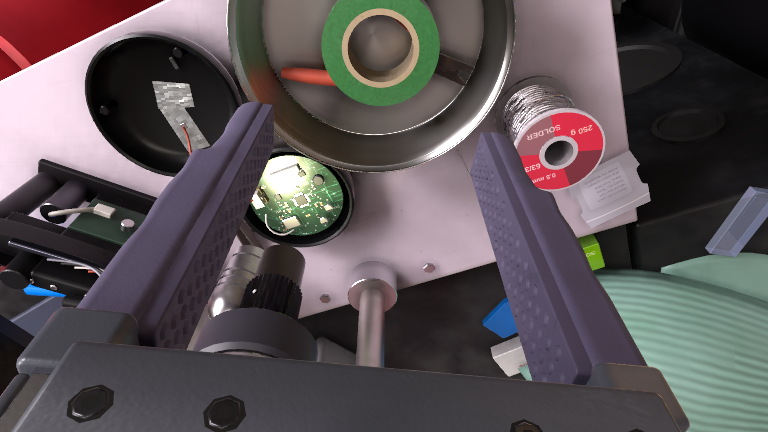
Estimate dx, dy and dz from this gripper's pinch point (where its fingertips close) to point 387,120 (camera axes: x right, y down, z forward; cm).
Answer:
(0.5, -3.5, 13.7)

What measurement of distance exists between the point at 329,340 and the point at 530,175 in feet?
0.902

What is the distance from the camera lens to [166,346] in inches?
3.21

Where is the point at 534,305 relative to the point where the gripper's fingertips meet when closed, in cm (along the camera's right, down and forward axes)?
(3.5, 4.6, -6.5)

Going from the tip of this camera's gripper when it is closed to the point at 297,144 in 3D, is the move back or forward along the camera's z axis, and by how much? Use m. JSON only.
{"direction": "forward", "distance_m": 0.116}

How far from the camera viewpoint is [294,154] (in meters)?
0.327

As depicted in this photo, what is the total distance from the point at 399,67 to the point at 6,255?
27.5cm

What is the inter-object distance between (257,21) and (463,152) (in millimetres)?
156

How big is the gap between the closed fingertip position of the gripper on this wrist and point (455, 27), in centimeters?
13.9

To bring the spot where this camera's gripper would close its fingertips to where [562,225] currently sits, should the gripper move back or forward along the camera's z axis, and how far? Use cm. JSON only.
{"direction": "back", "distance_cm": 4.7}

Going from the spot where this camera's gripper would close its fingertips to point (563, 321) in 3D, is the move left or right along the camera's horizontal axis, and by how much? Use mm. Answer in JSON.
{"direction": "right", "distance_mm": 38}

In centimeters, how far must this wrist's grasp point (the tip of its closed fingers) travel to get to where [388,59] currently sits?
13.2

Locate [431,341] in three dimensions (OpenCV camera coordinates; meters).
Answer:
(0.047, 0.124, 0.467)

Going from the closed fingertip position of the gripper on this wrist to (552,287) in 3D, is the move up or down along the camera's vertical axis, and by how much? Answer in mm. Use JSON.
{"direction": "down", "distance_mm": 42}

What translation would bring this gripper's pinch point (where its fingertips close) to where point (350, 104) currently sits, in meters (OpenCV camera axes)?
(-0.018, -0.043, 0.131)

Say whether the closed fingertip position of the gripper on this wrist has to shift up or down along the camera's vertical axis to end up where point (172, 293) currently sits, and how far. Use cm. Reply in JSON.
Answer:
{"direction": "down", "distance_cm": 4.1}

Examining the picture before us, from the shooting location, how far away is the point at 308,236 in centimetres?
35.8

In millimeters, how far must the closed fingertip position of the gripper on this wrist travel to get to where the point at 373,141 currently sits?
141

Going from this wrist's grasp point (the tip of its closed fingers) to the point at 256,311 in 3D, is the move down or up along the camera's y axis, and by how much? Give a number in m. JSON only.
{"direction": "down", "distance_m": 0.067}

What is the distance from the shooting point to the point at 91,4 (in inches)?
26.41
